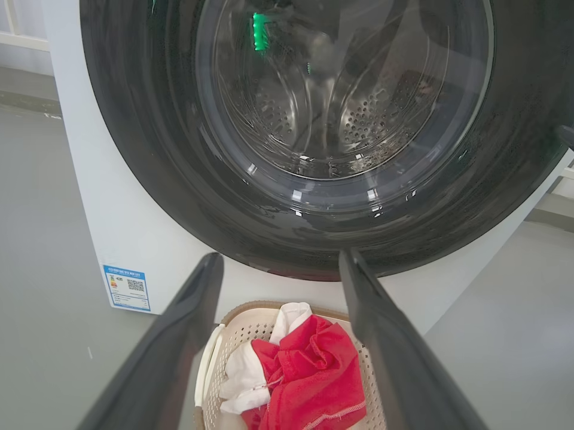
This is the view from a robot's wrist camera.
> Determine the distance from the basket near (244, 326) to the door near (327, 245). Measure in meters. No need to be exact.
It comes to 0.22 m.
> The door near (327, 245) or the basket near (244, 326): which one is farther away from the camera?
That's the basket.
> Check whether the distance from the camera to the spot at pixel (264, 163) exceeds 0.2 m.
Yes.
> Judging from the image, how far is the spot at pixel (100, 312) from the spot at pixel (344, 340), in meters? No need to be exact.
My estimate is 0.49 m.
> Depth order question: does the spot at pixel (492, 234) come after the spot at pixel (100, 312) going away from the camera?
No.
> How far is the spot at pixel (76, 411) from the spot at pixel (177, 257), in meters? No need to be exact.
0.29 m or so.
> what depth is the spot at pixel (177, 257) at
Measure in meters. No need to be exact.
0.48 m from the camera.
